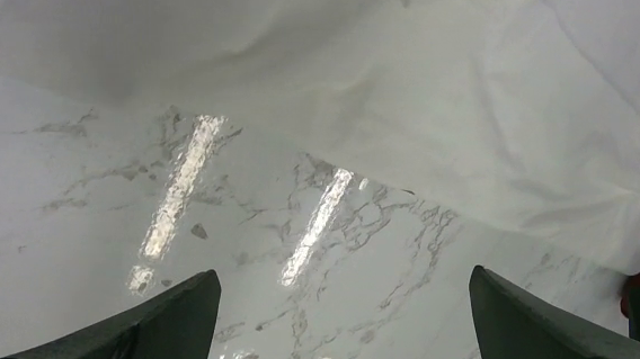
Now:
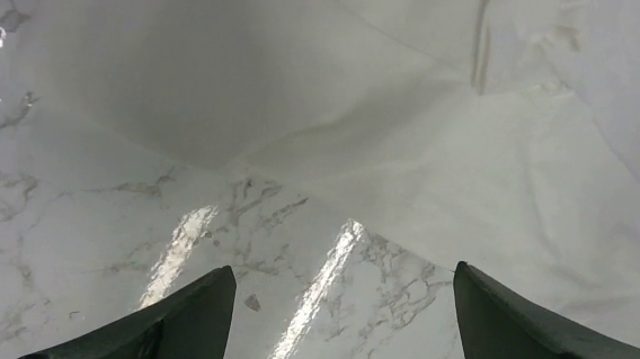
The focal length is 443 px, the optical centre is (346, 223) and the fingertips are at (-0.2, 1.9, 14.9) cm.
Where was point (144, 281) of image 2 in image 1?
[86, 216]
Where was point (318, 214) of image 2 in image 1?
[254, 143]
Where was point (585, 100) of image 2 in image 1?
[547, 1]
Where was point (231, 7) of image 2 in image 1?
out of view
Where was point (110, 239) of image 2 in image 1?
[44, 178]
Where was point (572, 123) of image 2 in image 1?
[532, 27]
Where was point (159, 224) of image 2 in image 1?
[90, 162]
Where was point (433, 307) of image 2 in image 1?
[388, 229]
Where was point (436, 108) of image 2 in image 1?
[365, 23]
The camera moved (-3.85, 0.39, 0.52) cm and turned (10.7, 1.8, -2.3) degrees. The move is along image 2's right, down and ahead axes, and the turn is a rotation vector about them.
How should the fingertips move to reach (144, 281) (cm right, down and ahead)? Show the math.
Match in image 1: (86, 216)
Lens distortion: small
Corrected for the turn = (86, 216) rotated by (-10.7, -1.8, 2.3) degrees = (62, 289)
Parallax in x = 62 - 144 = -82 px
Pixels from centre = 62 - 346 = -284 px
Depth = (focal length · move right - pixels from centre · move ahead) / parallax = (443 · (-3.85) - (-284) · 0.52) / (-82) = (-1705.55 - (-147.68)) / (-82) = -1557.87 / (-82) = 19.0 cm
Right of the camera = (x - centre x) · depth / focal length = (144 - 346) · 19.0 / 443 = -8.7 cm
Down from the camera = (y - centre y) · depth / focal length = (281 - 223) · 19.0 / 443 = 2.5 cm
From the fingertips = (right, down, depth) - fingertips = (-8.7, 2.5, 19.0) - (-0.2, 1.9, 14.9) = (-8.5, 0.6, 4.1) cm
Between the fingers? no
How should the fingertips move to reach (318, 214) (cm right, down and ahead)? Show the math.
Match in image 1: (254, 143)
Lens distortion: small
Corrected for the turn = (254, 143) rotated by (-10.7, -1.8, 2.3) degrees = (243, 222)
Parallax in x = 243 - 318 = -75 px
Pixels from centre = 243 - 346 = -103 px
Depth = (focal length · move right - pixels from centre · move ahead) / parallax = (443 · (-3.85) - (-103) · 0.52) / (-75) = (-1705.55 - (-53.56)) / (-75) = -1651.99 / (-75) = 22.0 cm
Right of the camera = (x - centre x) · depth / focal length = (318 - 346) · 22.0 / 443 = -1.4 cm
Down from the camera = (y - centre y) · depth / focal length = (214 - 223) · 22.0 / 443 = -0.4 cm
From the fingertips = (right, down, depth) - fingertips = (-1.4, -0.4, 22.0) - (-0.2, 1.9, 14.9) = (-1.2, -2.3, 7.1) cm
Between the fingers? no
